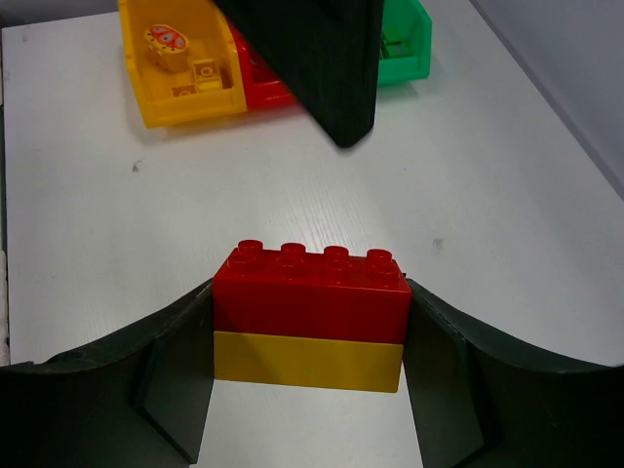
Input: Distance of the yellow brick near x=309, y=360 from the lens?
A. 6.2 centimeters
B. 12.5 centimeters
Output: B.
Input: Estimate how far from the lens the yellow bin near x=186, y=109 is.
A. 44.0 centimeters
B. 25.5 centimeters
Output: A.
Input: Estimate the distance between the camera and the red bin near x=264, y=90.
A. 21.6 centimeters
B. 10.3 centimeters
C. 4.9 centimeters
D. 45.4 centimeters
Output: D.
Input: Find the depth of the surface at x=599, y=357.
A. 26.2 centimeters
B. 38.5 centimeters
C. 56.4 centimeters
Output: B.
